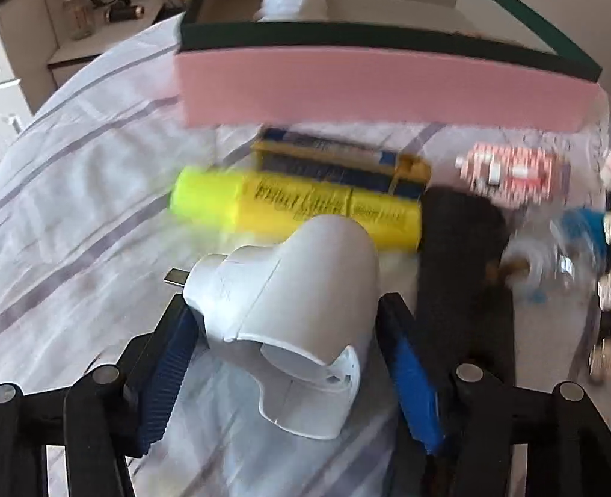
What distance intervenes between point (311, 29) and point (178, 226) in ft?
0.354

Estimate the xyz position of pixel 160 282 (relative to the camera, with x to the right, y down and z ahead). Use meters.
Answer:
(-0.053, 0.013, 0.130)

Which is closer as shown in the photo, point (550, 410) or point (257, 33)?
point (550, 410)

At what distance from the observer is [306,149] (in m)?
0.154

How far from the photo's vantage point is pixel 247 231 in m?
0.147

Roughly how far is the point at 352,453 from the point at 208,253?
8.9 cm

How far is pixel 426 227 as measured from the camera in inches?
5.81

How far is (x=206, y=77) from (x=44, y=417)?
0.159 meters

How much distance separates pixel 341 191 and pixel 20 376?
14.7cm

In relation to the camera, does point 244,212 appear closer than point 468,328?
No

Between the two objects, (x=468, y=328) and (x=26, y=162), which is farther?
(x=26, y=162)

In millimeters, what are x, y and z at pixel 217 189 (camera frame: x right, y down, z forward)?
(-35, -23, 143)

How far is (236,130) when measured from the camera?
184 millimetres

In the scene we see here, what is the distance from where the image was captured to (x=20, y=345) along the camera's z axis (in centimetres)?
10.6

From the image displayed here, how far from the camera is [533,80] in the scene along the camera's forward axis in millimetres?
179

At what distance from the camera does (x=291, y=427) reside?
10.2 centimetres

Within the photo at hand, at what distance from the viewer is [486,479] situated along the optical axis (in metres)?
0.050
